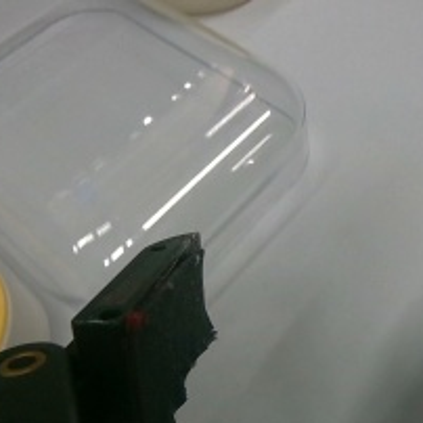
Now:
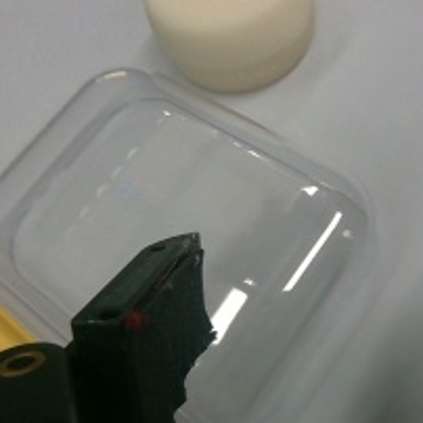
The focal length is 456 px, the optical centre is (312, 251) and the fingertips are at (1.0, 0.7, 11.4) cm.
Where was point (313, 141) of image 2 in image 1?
[268, 53]
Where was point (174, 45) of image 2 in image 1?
out of view
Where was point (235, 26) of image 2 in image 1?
out of view
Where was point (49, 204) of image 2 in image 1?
out of view
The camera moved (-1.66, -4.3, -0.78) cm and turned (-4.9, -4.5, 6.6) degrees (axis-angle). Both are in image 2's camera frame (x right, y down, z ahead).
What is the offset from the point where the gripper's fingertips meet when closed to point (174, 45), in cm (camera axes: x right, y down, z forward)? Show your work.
Match in image 1: out of view, so can't triangulate
Depth by eye: about 16.8 cm
Right of the camera = (x - centre x) * depth / focal length = (174 - 312) * 16.8 / 456 = -5.1 cm
Down from the camera = (y - centre y) * depth / focal length = (45 - 251) * 16.8 / 456 = -7.6 cm
From the fingertips = (right, down, depth) - fingertips = (-5.1, -7.6, 16.8) - (1.0, 0.7, 11.4) = (-6.1, -8.3, 5.4) cm
Is that point where the fingertips would close? no
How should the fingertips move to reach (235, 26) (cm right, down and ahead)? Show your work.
Match in image 1: out of view, so can't triangulate
Depth by eye: about 15.9 cm
Right of the camera = (x - centre x) * depth / focal length = (235 - 312) * 15.9 / 456 = -2.7 cm
Down from the camera = (y - centre y) * depth / focal length = (26 - 251) * 15.9 / 456 = -7.8 cm
From the fingertips = (right, down, depth) - fingertips = (-2.7, -7.8, 15.9) - (1.0, 0.7, 11.4) = (-3.7, -8.5, 4.5) cm
Is that point where the fingertips would close? no
